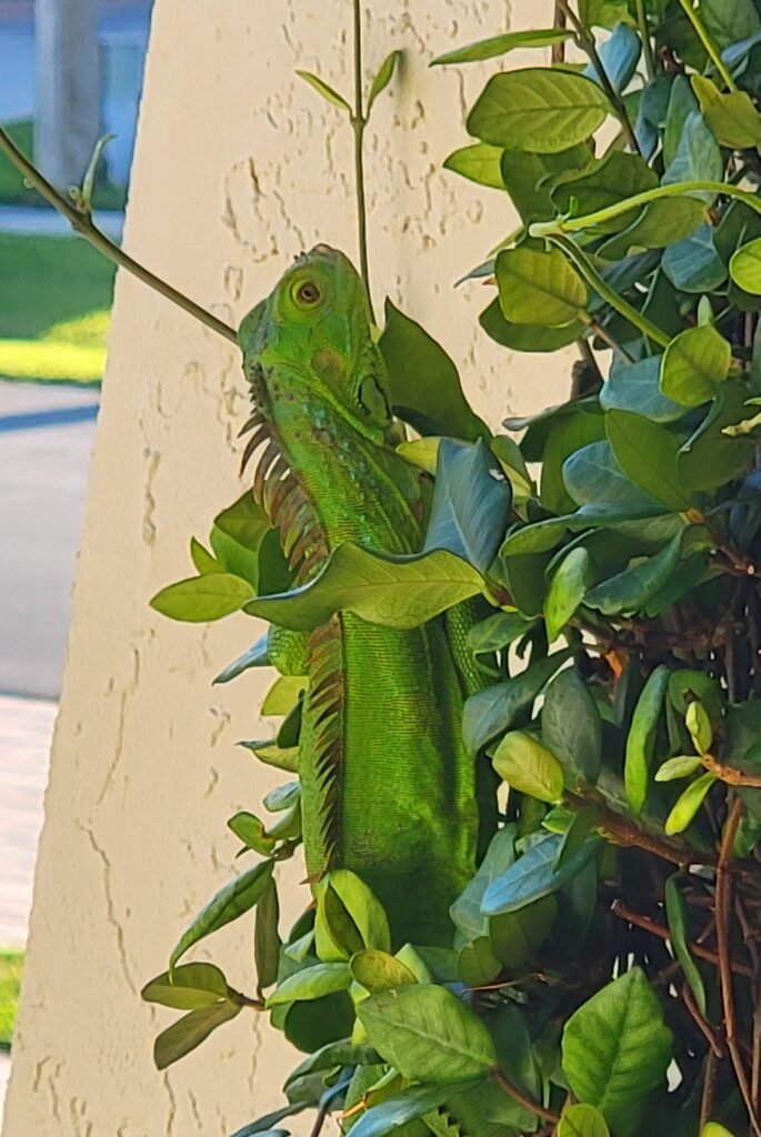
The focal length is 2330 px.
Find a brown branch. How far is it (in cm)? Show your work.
Pixel: (523, 1097)
Edges: (491, 1073), (557, 1124)
Size in the image = √((557 - 491)² + (1124 - 1073)²) = 83 px
True size ≈ 3.2 cm
Distance = focal length × true size / size in the image = 2330 × 3.2 / 83 = 89.8 cm
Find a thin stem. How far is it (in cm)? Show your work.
Pixel: (608, 290)
Edges: (550, 233), (664, 346)
Size in the image = √((664 - 550)² + (346 - 233)²) = 161 px
True size ≈ 6.0 cm
Distance = focal length × true size / size in the image = 2330 × 6.0 / 161 = 86.8 cm
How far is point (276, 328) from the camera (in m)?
1.045
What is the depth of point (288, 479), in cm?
105.7
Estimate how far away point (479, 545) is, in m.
0.873
